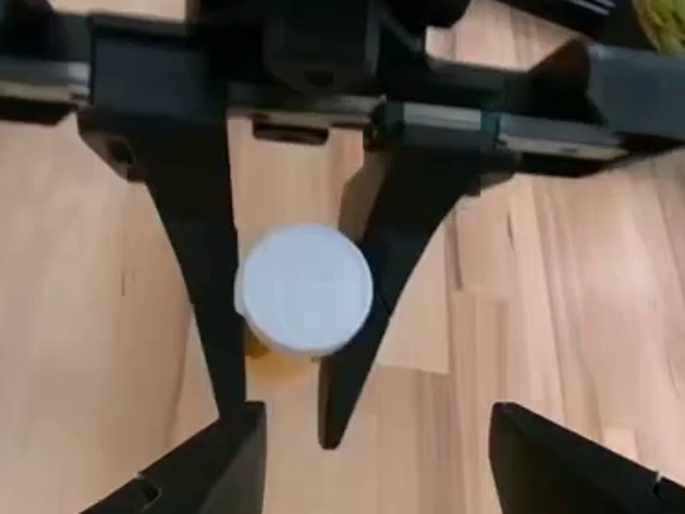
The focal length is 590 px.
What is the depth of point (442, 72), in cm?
13.5
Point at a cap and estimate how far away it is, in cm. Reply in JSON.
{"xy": [304, 290], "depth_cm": 11.4}
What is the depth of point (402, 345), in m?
0.31
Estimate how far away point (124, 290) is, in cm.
26.6
